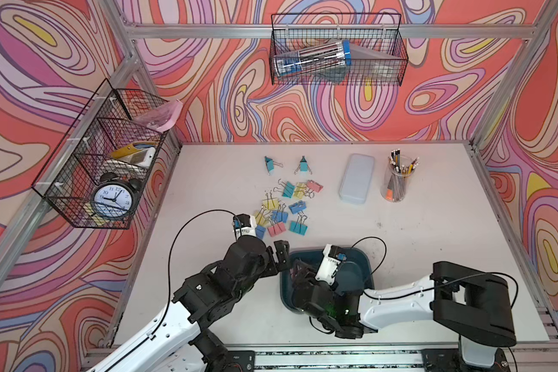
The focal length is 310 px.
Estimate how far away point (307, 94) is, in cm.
110.6
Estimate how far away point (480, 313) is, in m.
0.46
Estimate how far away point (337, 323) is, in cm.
63.2
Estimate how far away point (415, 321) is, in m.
0.53
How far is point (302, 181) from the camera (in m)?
1.11
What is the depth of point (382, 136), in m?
1.25
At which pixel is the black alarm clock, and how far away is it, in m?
(113, 199), 0.686 m
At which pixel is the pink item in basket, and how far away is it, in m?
(161, 118), 0.786 m
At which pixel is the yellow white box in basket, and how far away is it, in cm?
(142, 155), 75.2 cm
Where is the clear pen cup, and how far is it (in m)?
(399, 170), 0.933 m
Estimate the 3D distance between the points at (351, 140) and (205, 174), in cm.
65.2
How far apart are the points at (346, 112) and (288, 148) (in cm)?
27.2
